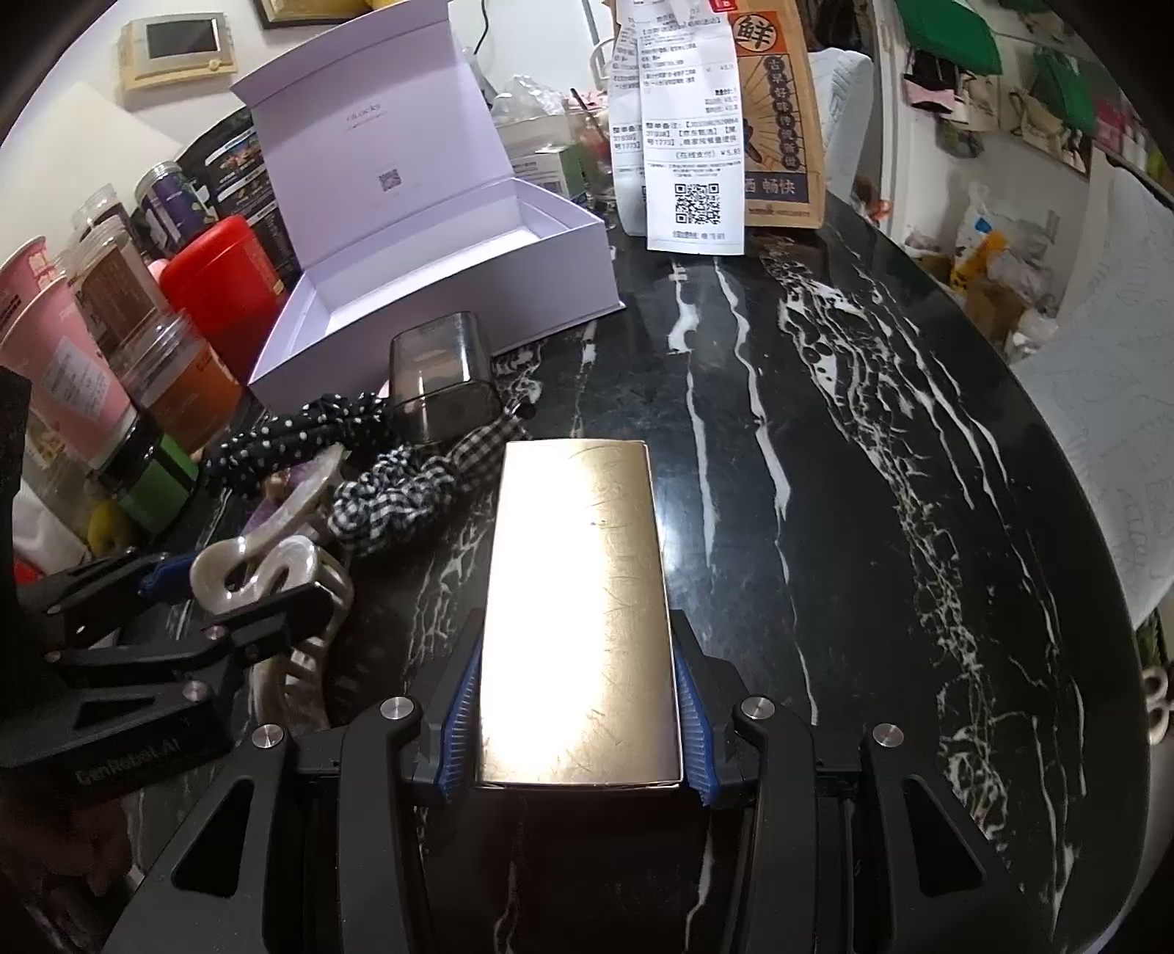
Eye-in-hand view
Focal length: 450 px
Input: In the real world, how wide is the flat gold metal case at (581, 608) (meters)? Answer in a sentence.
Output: From the image, the width of the flat gold metal case at (581, 608) is estimated at 0.043 m.
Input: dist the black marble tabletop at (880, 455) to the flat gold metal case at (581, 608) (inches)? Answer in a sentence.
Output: The black marble tabletop at (880, 455) and the flat gold metal case at (581, 608) are 5.6 in apart.
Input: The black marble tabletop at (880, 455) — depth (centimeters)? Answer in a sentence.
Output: The z-distance from the camera to the black marble tabletop at (880, 455) is 15.7 cm.
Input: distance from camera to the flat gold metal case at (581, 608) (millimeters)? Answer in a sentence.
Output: The flat gold metal case at (581, 608) appears at a camera distance of 104 mm.
